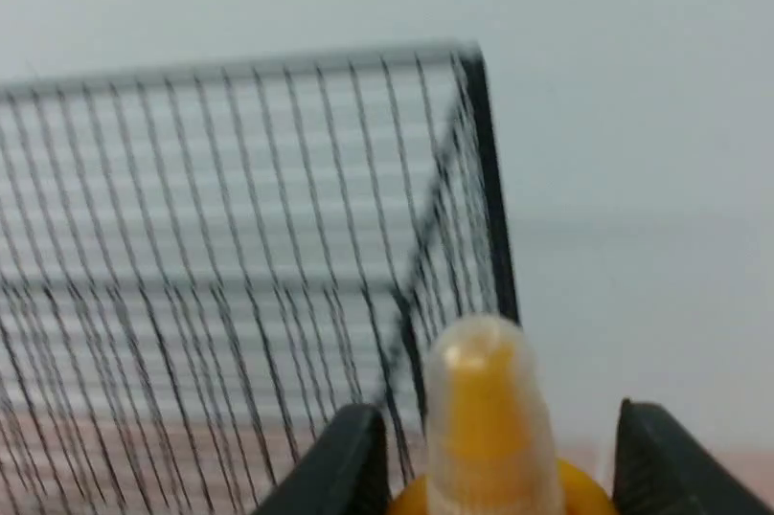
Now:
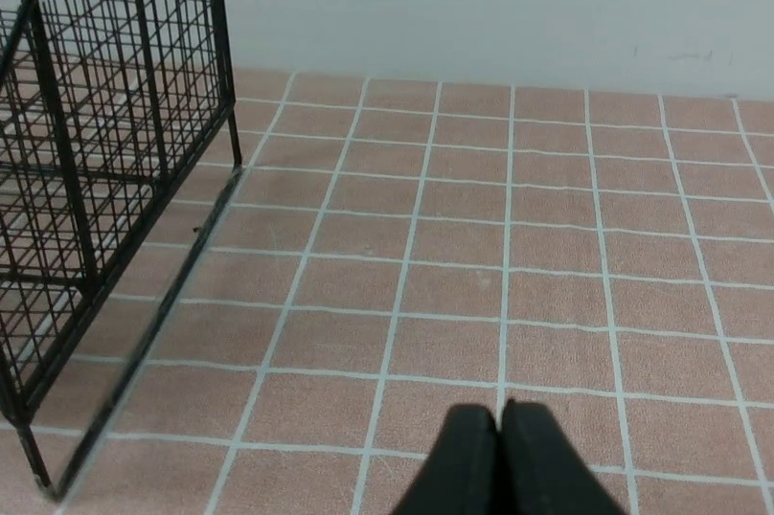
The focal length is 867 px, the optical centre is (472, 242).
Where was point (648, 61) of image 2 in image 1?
out of view
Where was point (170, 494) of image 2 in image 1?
out of view
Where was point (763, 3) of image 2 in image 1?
out of view
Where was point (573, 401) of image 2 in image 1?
out of view
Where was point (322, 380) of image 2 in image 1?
out of view
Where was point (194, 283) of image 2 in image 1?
out of view
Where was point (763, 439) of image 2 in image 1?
out of view
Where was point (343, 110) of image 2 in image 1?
hidden
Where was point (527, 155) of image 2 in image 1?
out of view
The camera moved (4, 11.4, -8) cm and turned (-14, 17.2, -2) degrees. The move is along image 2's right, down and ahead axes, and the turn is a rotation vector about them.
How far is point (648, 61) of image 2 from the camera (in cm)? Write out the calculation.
In image 1: out of view, so can't triangulate
Estimated depth ≈ 58.4 cm
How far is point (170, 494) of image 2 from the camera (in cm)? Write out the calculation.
In image 1: out of view, so can't triangulate
Estimated depth ≈ 30.1 cm
